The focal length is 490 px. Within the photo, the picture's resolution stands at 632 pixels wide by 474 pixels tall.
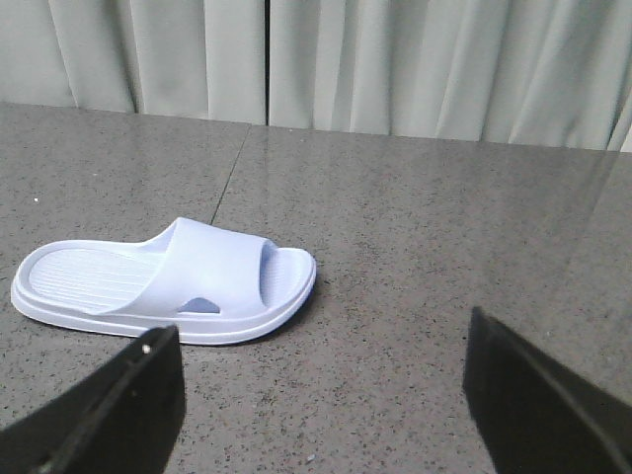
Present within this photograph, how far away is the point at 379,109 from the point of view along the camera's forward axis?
72.0cm

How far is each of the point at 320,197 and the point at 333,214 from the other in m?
0.041

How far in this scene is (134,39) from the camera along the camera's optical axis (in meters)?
0.685

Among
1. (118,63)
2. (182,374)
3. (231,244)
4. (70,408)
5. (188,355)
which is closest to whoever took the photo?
(70,408)

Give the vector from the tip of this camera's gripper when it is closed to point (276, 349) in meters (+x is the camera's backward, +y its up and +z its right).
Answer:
(-0.260, -0.063, -0.032)

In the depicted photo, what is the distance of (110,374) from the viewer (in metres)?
0.090

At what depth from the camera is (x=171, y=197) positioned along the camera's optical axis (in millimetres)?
552

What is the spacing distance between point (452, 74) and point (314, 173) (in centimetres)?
25.1

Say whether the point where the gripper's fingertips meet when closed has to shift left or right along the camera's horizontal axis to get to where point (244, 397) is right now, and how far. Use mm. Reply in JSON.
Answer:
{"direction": "left", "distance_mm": 50}

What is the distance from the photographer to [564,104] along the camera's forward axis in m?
0.716

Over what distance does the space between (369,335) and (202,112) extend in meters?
0.492

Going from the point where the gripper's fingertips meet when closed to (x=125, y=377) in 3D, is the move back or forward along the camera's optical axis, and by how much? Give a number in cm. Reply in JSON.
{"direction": "back", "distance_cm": 2.8}

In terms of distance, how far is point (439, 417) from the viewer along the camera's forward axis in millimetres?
335

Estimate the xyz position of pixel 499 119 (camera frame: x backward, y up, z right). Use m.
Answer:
(-0.734, 0.158, 0.279)

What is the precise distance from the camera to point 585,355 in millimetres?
390

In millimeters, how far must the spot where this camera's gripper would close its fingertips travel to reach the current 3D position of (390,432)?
237

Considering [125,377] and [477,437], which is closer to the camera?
[125,377]

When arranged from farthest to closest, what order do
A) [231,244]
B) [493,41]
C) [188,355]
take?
[493,41], [231,244], [188,355]

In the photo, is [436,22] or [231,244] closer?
[231,244]

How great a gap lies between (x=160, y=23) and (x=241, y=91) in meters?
0.139

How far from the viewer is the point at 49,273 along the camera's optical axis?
0.394 meters

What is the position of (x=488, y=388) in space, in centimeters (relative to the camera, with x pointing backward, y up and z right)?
(-10.2, -3.4, 3.7)

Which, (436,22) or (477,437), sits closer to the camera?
(477,437)

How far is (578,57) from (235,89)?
1.585 feet

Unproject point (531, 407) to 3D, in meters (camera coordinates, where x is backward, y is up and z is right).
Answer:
(-0.085, -0.031, 0.038)

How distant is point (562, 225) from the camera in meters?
0.553

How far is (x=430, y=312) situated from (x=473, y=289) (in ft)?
0.188
